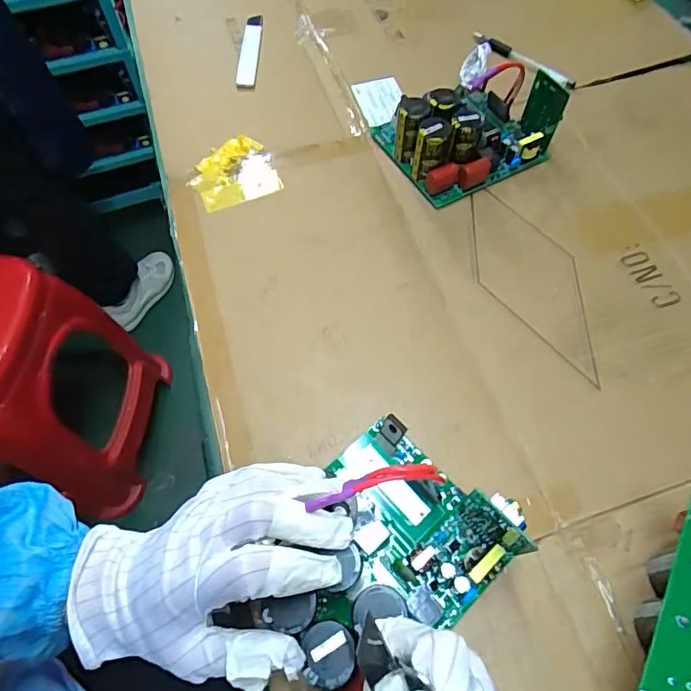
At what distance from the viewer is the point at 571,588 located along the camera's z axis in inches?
12.12

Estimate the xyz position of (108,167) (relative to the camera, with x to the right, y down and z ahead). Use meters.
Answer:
(-0.602, -0.451, 1.256)

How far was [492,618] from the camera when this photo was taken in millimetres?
302

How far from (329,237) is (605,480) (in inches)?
11.35

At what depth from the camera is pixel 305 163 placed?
1.611 ft

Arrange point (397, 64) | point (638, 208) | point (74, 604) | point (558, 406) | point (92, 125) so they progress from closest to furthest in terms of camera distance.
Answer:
point (74, 604) → point (558, 406) → point (638, 208) → point (397, 64) → point (92, 125)

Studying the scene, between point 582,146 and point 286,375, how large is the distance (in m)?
0.388

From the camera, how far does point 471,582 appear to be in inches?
11.40

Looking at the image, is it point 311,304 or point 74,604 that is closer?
point 74,604

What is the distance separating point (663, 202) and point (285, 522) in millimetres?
456

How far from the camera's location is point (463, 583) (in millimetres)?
288

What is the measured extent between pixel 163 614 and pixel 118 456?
0.836m

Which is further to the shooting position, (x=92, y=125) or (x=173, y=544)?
(x=92, y=125)

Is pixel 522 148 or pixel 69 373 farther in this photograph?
pixel 69 373

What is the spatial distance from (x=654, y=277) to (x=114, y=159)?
1.240 metres

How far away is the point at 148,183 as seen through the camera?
129.2 cm

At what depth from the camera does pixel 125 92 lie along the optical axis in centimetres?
111.3

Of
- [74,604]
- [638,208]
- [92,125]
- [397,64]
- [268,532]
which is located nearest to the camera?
[268,532]

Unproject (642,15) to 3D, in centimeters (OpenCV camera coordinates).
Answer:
(36.6, -40.7, 61.1)

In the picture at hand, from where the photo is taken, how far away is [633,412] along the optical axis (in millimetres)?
365

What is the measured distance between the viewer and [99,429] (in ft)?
4.188

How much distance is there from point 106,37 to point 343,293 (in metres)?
0.973

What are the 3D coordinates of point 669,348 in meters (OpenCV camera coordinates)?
(0.257, 0.003, 0.394)
